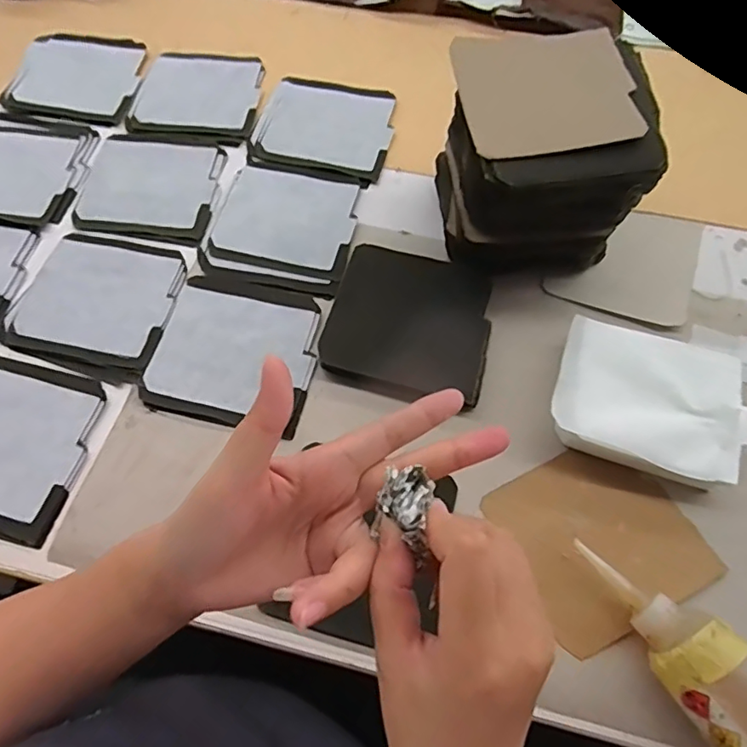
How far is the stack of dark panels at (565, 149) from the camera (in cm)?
46.8
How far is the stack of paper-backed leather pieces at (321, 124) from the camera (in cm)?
59.4
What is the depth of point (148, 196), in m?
0.559
